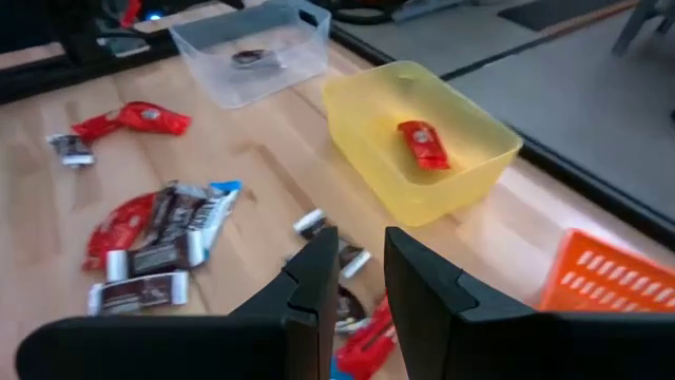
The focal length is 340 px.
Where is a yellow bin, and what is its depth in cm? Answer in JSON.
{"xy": [448, 185], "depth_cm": 28.3}
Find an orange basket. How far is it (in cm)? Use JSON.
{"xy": [605, 285], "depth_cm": 25.4}
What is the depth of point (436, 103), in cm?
39.7
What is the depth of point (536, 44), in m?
2.428
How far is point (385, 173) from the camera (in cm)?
30.6
